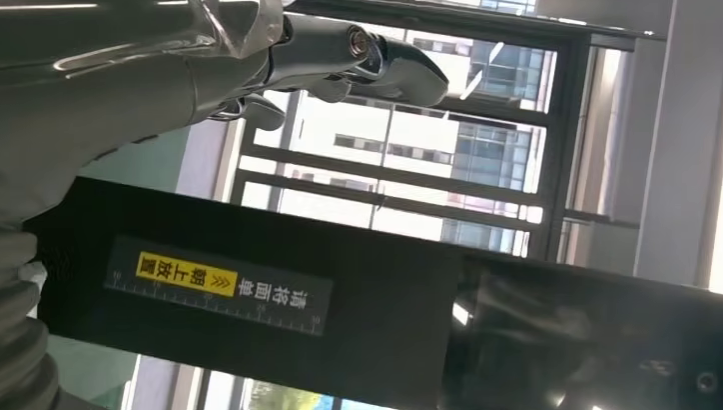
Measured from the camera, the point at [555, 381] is 0.366 metres away.
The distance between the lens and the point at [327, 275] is 0.374 metres.
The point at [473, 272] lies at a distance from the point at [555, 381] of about 0.112 metres.
